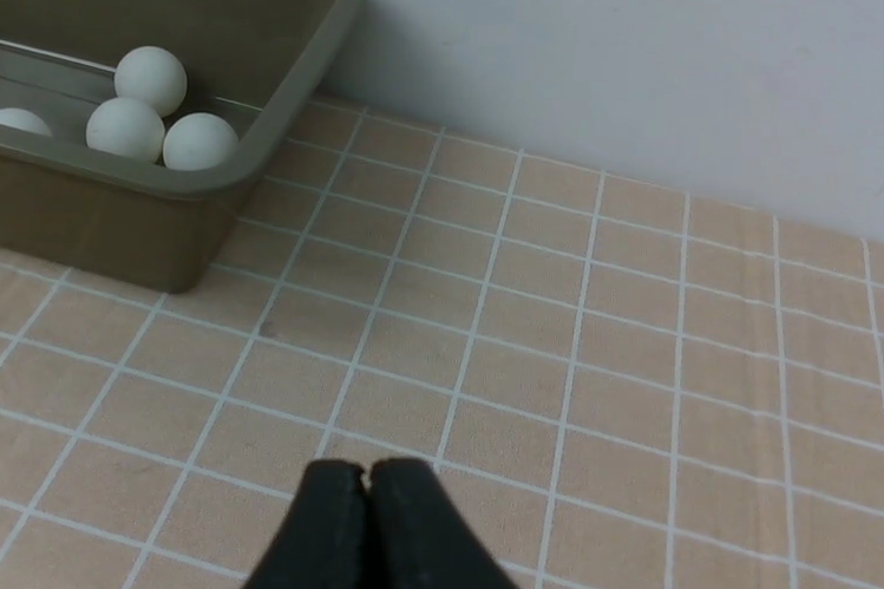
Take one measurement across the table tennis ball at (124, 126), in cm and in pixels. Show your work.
Physical span ≈ 3.9 cm
Opposite edges: (89, 118), (164, 136)
Span in the image = √((164 - 89)² + (136 - 118)²) = 77 px
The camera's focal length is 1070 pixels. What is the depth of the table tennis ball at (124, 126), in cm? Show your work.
Distance = focal length × physical span / span in the image = 1070 × 3.9 / 77 = 54.2 cm
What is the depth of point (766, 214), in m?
0.603
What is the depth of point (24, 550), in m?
0.394
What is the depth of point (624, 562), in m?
0.419
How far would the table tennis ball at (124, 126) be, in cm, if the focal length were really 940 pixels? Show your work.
Distance = focal length × physical span / span in the image = 940 × 3.9 / 77 = 47.6 cm
